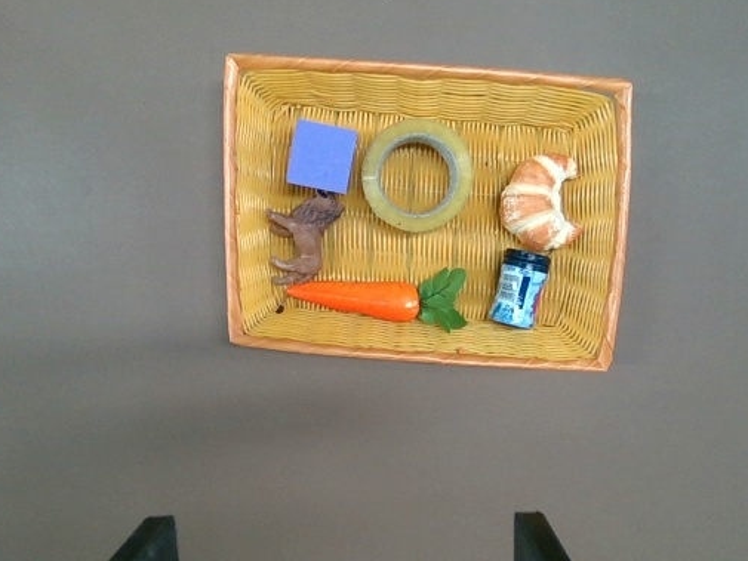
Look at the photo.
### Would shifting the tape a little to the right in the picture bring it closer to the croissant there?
yes

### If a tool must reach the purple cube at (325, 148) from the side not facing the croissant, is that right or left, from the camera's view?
left

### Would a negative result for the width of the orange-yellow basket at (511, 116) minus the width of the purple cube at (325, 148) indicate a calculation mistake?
yes

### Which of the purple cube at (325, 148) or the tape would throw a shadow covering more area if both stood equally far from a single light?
the tape

